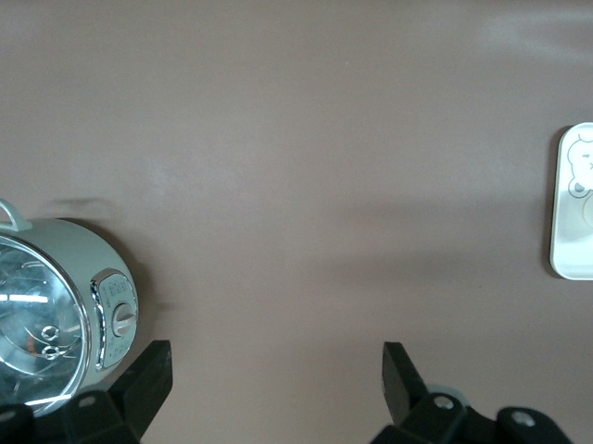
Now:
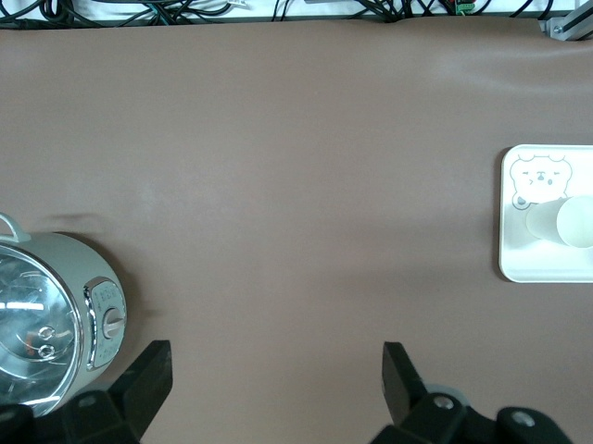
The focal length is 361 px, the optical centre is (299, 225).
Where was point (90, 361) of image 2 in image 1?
[99, 359]
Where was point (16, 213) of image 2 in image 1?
[18, 197]
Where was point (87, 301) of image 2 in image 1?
[94, 295]
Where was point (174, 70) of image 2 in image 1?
[188, 37]
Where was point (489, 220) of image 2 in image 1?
[541, 209]
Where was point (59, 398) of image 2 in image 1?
[69, 397]
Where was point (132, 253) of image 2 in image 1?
[144, 242]
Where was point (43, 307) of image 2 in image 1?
[47, 300]
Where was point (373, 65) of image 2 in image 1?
[414, 30]
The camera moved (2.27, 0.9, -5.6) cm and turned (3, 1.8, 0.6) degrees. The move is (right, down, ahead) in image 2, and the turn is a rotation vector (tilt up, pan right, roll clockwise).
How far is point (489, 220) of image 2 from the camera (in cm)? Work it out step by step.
In image 1: (541, 209)
Lens distortion: small
With the camera's turn undone = (541, 209) rotated by (-3, -1.8, -0.6) degrees = (525, 226)
Parallax in x = 525 − 489 = 36 px
Pixels from centre = 525 − 299 = 226 px
Depth = (focal length × move right − pixels from centre × move ahead) / parallax = (361 × 2.27 − 226 × (-5.6)) / 36 = (819.47 − (-1265.6)) / 36 = 2085.07 / 36 = 57.9 cm
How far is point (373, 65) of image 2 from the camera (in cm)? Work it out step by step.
In image 1: (414, 30)
Lens distortion: small
With the camera's turn undone = (414, 30) rotated by (-3, -1.8, -0.6) degrees = (397, 54)
Parallax in x = 397 − 373 = 24 px
Pixels from centre = 397 − 299 = 98 px
Depth = (focal length × move right − pixels from centre × move ahead) / parallax = (361 × 2.27 − 98 × (-5.6)) / 24 = (819.47 − (-548.8)) / 24 = 1368.27 / 24 = 57.0 cm
